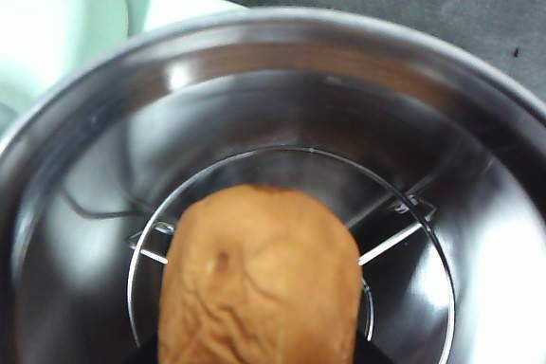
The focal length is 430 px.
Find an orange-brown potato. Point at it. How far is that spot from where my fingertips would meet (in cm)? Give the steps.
Where the fingertips would meet: pixel (253, 328), depth ≈ 12.3 cm
Orange-brown potato: pixel (260, 296), depth ≈ 8.2 cm
Forward = object depth - fingertip depth = 8.2 - 12.3 = -4.1 cm
Right of the fingertips ≈ 0.1 cm
Down from the fingertips ≈ -1.6 cm
Total distance = sqrt(forward^2 + right^2 + down^2) = sqrt((-4.1)^2 + 0.1^2 + (-1.6)^2) = 4.4 cm
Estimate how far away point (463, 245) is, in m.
0.152
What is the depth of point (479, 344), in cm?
16.1
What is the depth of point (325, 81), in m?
0.126
